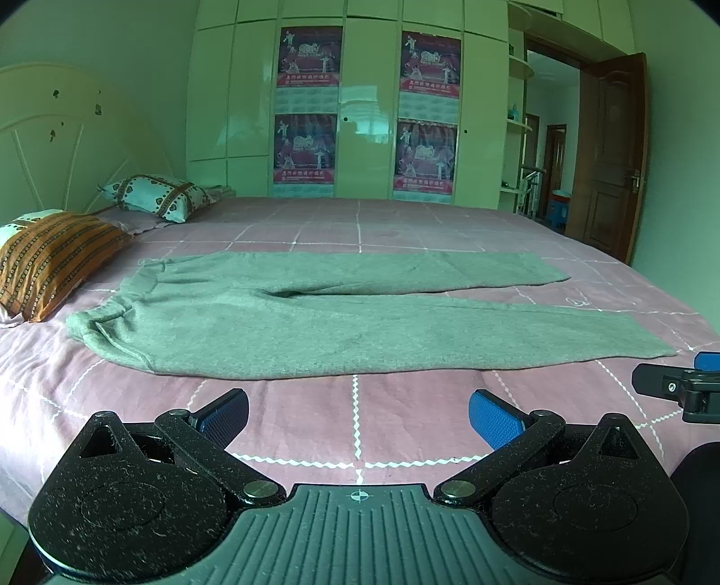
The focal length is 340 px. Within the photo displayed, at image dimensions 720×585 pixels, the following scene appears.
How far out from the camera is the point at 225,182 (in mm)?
1869

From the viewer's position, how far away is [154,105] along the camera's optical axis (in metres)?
1.25

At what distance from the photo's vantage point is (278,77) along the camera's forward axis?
1.60m

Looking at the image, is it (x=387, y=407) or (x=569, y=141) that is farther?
(x=569, y=141)

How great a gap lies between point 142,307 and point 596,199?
10.107 ft

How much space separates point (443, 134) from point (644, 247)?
5.592 feet

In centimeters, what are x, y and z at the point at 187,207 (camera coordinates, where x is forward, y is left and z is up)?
(97.3, 56.9, 34.7)

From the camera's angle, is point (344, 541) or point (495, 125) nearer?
point (344, 541)

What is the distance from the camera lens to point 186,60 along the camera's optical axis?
4.682ft

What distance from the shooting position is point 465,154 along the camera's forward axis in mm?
1872

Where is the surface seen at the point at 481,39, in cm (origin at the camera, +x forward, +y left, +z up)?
(149.7, -76.2, 171.3)

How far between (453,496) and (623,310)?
638 millimetres

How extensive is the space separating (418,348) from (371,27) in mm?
2057

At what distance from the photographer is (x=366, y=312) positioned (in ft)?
1.46

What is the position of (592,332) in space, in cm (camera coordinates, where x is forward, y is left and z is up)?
(39.2, -32.5, -2.8)

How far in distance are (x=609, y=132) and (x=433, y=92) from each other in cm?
159.3

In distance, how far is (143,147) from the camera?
48.86 inches

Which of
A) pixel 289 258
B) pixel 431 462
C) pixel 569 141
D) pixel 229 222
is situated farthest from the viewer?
pixel 569 141

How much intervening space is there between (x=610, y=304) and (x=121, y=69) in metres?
1.90

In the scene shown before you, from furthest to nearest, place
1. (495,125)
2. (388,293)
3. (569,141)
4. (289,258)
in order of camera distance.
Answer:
(569,141) → (495,125) → (289,258) → (388,293)

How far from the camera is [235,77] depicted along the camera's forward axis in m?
1.57

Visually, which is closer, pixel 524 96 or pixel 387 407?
pixel 387 407

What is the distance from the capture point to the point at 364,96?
1693 mm
